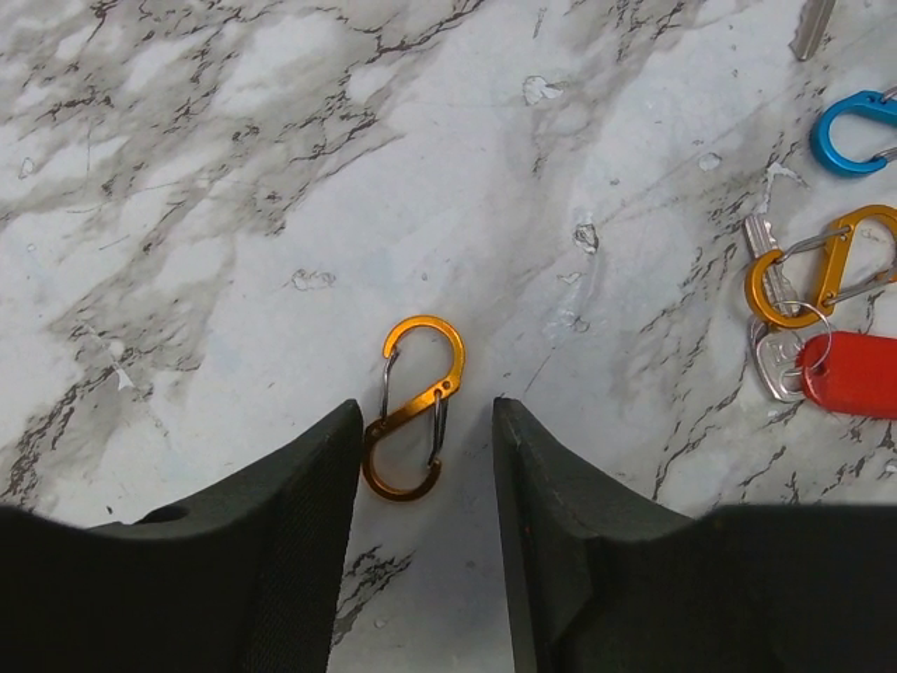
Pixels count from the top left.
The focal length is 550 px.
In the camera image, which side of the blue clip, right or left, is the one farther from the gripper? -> right
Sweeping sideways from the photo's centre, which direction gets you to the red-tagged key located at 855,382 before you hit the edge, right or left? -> right
